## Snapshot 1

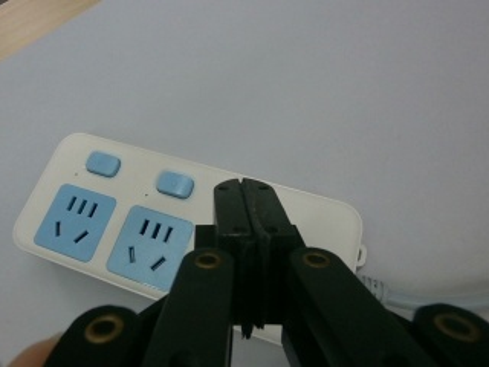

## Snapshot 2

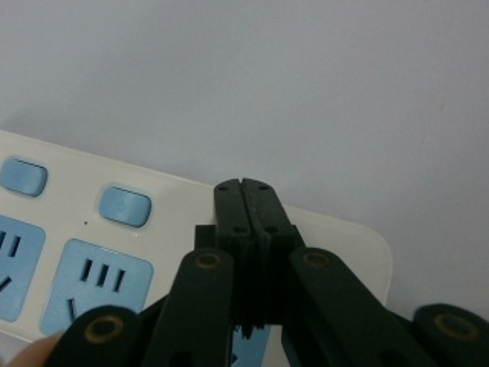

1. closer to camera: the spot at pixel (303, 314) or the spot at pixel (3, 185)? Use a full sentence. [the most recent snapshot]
Out of the spot at pixel (303, 314) and the spot at pixel (3, 185), closest to the camera is the spot at pixel (303, 314).
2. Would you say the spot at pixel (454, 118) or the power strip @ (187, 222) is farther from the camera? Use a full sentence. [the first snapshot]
Given the spot at pixel (454, 118) and the power strip @ (187, 222), the farther one from the lens is the spot at pixel (454, 118).
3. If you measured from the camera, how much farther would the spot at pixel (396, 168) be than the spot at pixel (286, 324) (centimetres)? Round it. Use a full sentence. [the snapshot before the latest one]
Subtracting the depth of the spot at pixel (286, 324) from that of the spot at pixel (396, 168) gives 13 centimetres.
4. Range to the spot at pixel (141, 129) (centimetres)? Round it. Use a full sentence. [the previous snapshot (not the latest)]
Along the camera's viewing axis, the spot at pixel (141, 129) is 22 centimetres out.
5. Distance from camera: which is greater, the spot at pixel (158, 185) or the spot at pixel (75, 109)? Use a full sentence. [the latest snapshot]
Of the two, the spot at pixel (158, 185) and the spot at pixel (75, 109), the farther is the spot at pixel (75, 109).
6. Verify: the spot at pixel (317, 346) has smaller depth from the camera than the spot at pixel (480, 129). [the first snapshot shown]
Yes.
